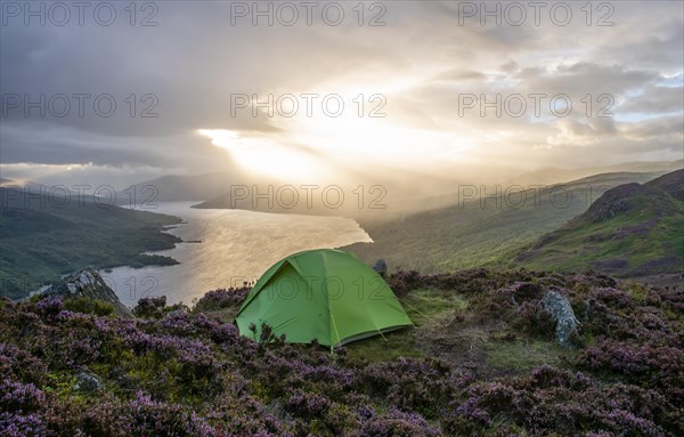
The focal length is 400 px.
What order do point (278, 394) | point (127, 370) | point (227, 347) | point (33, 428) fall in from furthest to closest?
point (227, 347)
point (278, 394)
point (127, 370)
point (33, 428)

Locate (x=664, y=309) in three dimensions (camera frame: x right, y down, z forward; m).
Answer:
(14.61, 4.14, 18.03)

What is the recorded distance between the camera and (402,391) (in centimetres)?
1041

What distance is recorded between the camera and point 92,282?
12.6 m

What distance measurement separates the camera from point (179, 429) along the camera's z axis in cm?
497

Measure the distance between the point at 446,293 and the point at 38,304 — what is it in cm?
1854

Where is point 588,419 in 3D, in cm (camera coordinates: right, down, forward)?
(543, 441, 874)

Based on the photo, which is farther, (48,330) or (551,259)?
(551,259)

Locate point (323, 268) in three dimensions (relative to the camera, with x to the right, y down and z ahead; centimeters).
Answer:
(-82, 218, 1725)

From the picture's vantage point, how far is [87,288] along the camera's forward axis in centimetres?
1223

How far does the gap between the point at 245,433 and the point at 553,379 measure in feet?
29.2

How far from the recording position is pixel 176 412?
16.9ft

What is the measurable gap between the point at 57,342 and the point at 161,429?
3472 mm

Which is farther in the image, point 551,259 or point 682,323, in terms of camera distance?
point 551,259

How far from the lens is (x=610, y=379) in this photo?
37.8ft

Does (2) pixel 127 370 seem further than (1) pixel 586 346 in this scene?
No

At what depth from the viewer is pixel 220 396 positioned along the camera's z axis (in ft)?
23.0

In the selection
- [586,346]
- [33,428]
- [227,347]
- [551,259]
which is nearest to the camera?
[33,428]

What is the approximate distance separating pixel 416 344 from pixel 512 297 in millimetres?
5587

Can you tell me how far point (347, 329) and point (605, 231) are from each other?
264 ft

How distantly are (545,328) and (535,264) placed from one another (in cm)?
6422

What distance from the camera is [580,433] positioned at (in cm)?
825

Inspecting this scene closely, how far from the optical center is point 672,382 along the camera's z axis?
10656 mm
